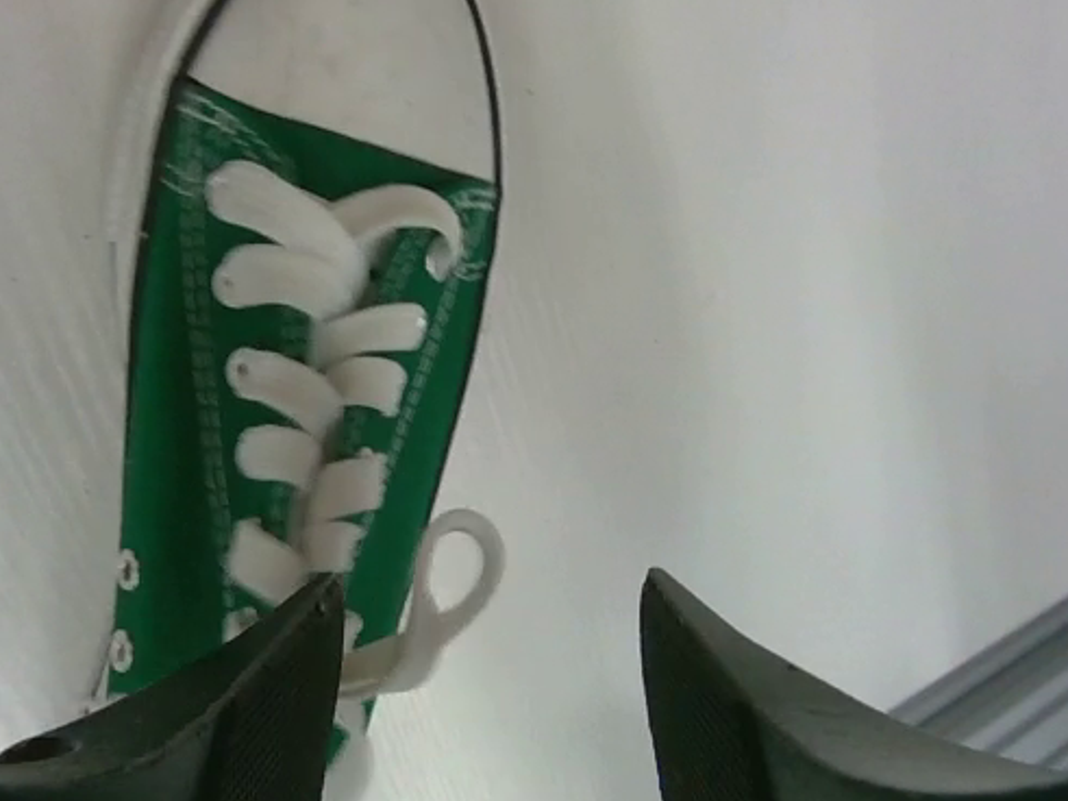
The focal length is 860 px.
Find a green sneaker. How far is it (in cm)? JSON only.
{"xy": [305, 227], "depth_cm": 16.2}
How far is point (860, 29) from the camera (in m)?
0.276
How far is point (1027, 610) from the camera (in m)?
0.386
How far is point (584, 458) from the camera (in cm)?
26.6
